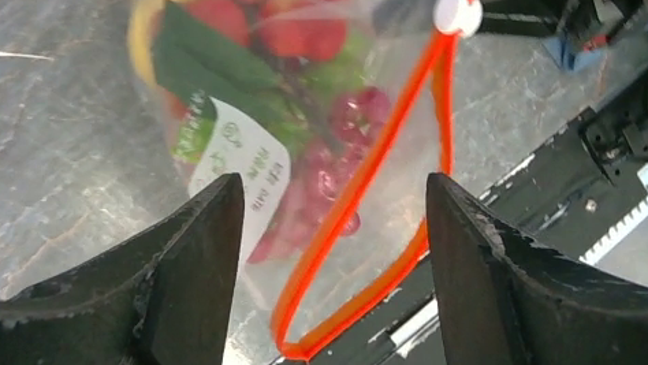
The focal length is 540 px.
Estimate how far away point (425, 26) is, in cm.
21.3
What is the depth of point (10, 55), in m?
0.376
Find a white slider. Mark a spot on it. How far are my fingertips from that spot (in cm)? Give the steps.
Where the fingertips would meet: at (331, 181), depth ≈ 14.9 cm
White slider: at (458, 14), depth ≈ 18.7 cm
Ahead = object depth - fingertip depth = 18.7 - 14.9 = 3.8 cm
Right of the fingertips ≈ 4.4 cm
Down from the fingertips ≈ -5.4 cm
Straight-line distance = sqrt(ahead^2 + right^2 + down^2) = sqrt(3.8^2 + 4.4^2 + (-5.4)^2) = 7.9 cm
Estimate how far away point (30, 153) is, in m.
0.380
